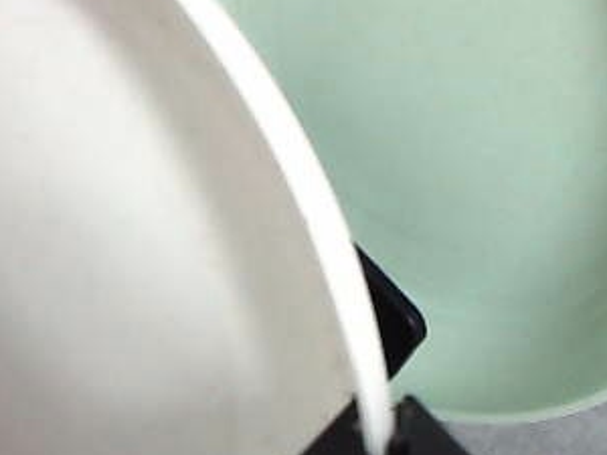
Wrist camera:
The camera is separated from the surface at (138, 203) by 14.4 cm.
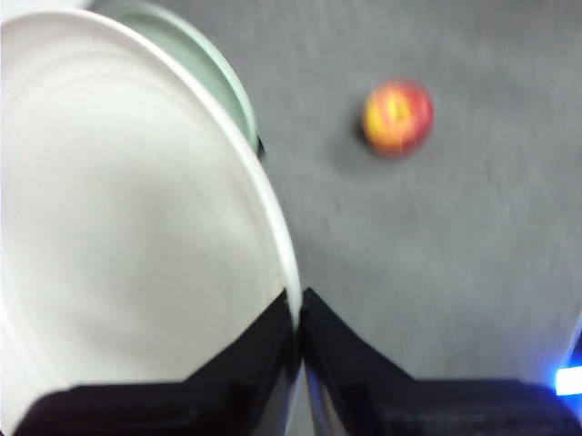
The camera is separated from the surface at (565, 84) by 46.5 cm.
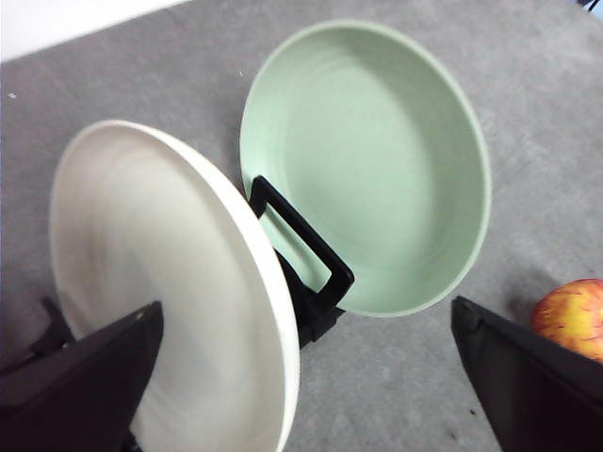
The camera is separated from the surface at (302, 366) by 33.2 cm.
